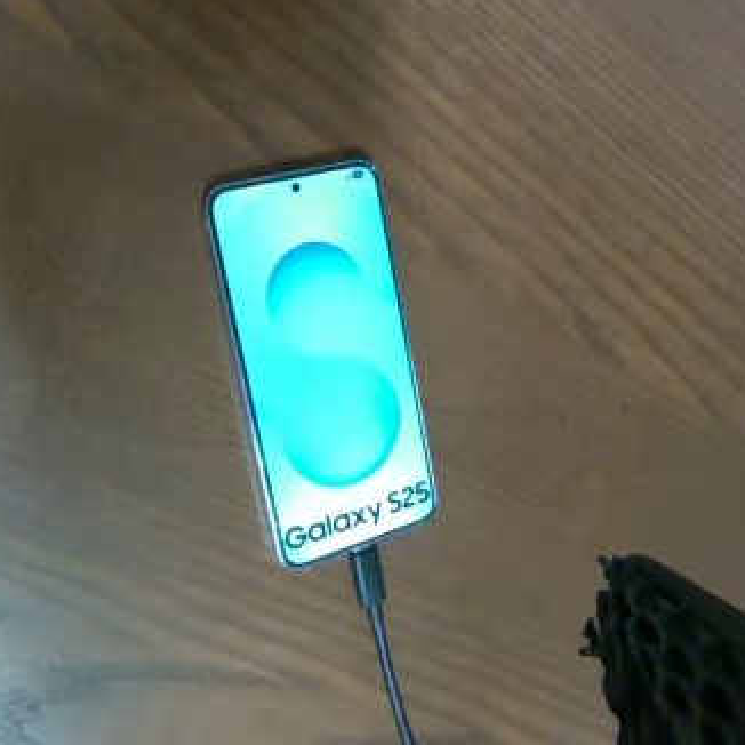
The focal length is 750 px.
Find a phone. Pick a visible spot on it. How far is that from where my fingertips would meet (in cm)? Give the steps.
Where the fingertips would meet: pixel (263, 598), depth ≈ 9.5 cm
Phone: pixel (298, 220), depth ≈ 27.2 cm
Forward = object depth - fingertip depth = 27.2 - 9.5 = 17.7 cm
Right of the fingertips ≈ 1.1 cm
Down from the fingertips ≈ -7.6 cm
Straight-line distance = sqrt(forward^2 + right^2 + down^2) = sqrt(17.7^2 + 1.1^2 + (-7.6)^2) = 19.3 cm
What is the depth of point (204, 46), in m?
0.26
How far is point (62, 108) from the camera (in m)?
0.25
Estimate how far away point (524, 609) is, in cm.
33.4
